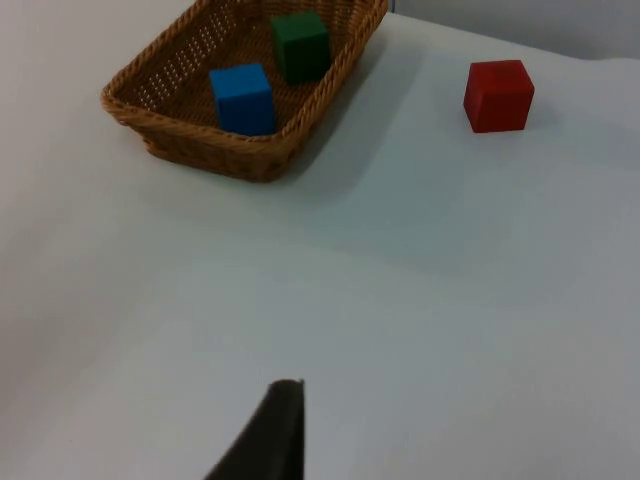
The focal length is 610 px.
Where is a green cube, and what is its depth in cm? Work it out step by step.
Position in the image: (301, 35)
Edge pixels: (274, 51), (329, 44)
Apparent size = sqrt((329 - 274)^2 + (51 - 44)^2) = 55 px
Actual size: about 5.9 cm
Depth = focal length * actual size / apparent size = 610 * 5.9 / 55 = 65.4 cm
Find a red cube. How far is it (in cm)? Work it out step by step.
Position in the image: (498, 95)
Edge pixels: (464, 98), (533, 93)
Apparent size = sqrt((533 - 464)^2 + (98 - 93)^2) = 69 px
Actual size: about 6.8 cm
Depth = focal length * actual size / apparent size = 610 * 6.8 / 69 = 60.1 cm
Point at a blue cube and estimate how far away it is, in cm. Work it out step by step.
Position in the image: (243, 94)
Edge pixels: (216, 106), (272, 96)
Apparent size = sqrt((272 - 216)^2 + (106 - 96)^2) = 57 px
Actual size: about 5.1 cm
Depth = focal length * actual size / apparent size = 610 * 5.1 / 57 = 54.6 cm
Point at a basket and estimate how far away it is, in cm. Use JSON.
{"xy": [158, 95], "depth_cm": 61.0}
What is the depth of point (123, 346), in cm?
45.5
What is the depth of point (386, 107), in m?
0.638
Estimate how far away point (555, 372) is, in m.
0.433
